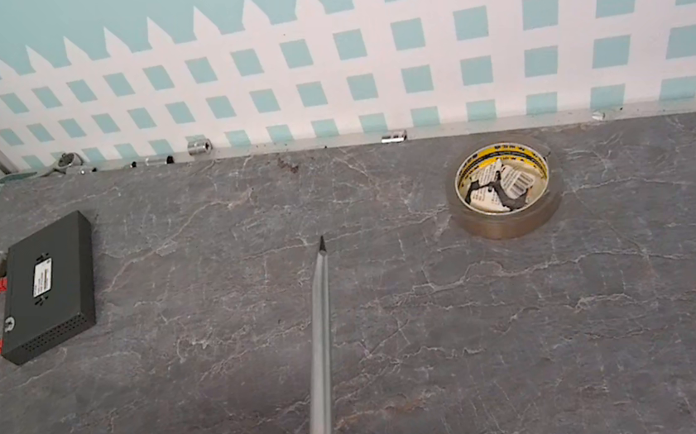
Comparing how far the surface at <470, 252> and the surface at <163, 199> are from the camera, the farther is the surface at <163, 199>.
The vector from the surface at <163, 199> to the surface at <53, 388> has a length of 0.242 metres.
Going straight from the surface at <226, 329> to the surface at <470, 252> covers 0.241 metres.
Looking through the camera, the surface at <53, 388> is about 0.546 metres away.
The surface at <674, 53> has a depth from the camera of 0.549 metres.
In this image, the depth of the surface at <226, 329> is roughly 0.530 metres.
